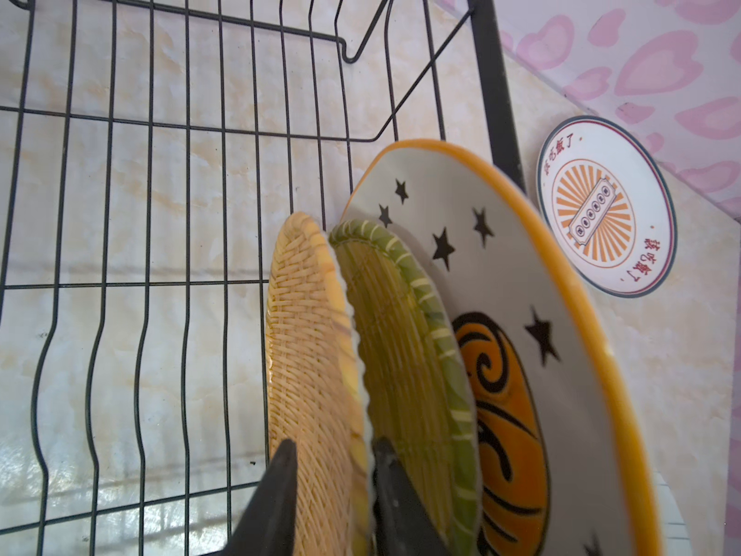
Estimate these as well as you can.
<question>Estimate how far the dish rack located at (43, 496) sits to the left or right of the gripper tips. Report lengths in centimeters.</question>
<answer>To be in line with the dish rack located at (43, 496), the fingertips should slide 18.4 centimetres to the left.</answer>
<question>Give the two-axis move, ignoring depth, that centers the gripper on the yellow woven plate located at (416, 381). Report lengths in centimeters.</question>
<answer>In the wrist camera view, aligning the jaws with the yellow woven plate located at (416, 381) takes a move of 3.1 centimetres to the right and 0.9 centimetres up.</answer>
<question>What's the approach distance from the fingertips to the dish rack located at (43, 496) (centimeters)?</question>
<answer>The axial distance from the jaws to the dish rack located at (43, 496) is 5.9 centimetres.</answer>
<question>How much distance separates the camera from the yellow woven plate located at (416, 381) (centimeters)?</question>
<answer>The depth of the yellow woven plate located at (416, 381) is 10.9 centimetres.</answer>
